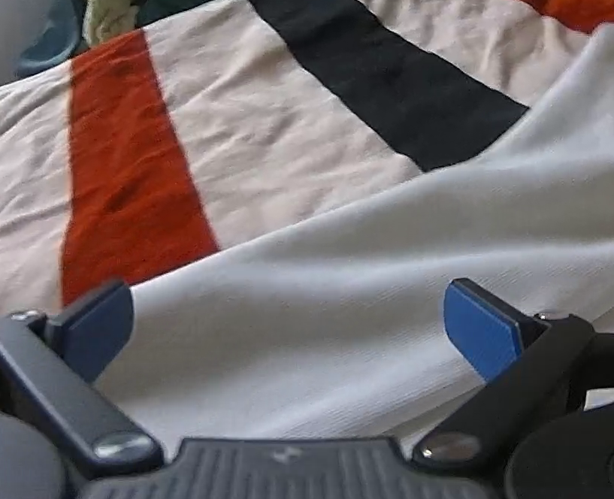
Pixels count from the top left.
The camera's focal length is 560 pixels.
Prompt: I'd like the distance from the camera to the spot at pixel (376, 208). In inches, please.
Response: 9.2

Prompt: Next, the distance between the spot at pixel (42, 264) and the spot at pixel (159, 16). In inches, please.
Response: 39.0

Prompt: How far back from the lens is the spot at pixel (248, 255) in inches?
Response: 8.9

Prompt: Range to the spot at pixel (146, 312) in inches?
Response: 8.5

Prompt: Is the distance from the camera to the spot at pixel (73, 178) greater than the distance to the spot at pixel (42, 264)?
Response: Yes

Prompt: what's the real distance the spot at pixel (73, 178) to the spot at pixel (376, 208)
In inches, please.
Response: 10.6

